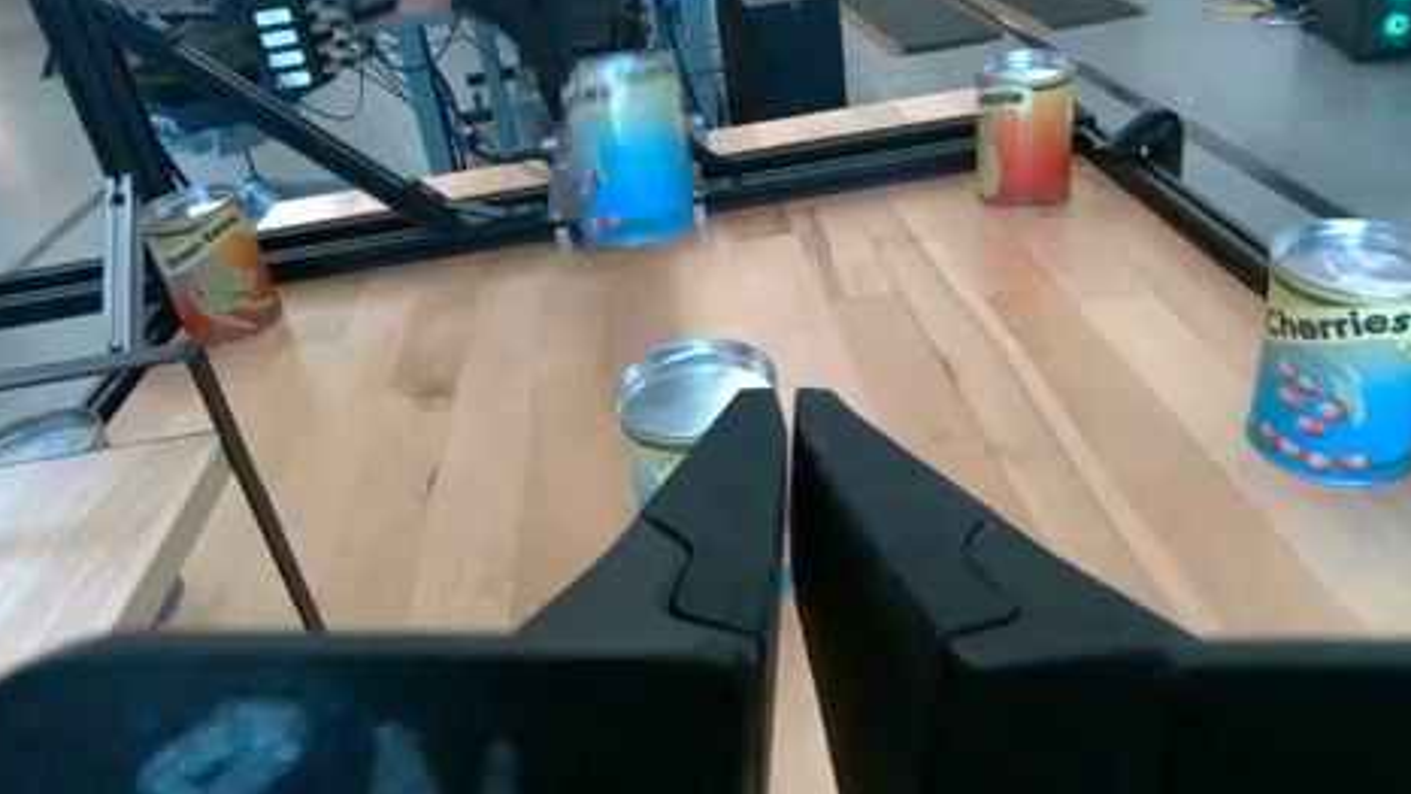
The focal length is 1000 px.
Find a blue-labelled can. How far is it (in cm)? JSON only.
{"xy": [1364, 274], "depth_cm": 40.5}
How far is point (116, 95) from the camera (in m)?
0.714
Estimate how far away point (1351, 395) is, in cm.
41.7
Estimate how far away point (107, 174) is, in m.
0.742
